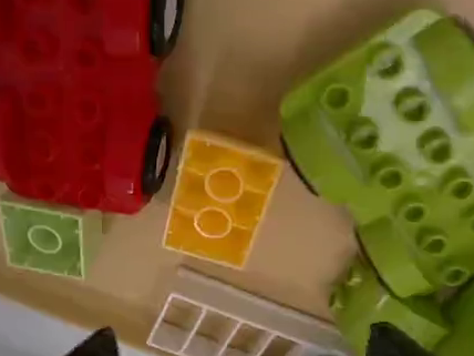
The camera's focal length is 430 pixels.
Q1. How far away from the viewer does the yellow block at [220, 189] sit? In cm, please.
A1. 14.5

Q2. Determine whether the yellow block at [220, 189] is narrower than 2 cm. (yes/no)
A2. no

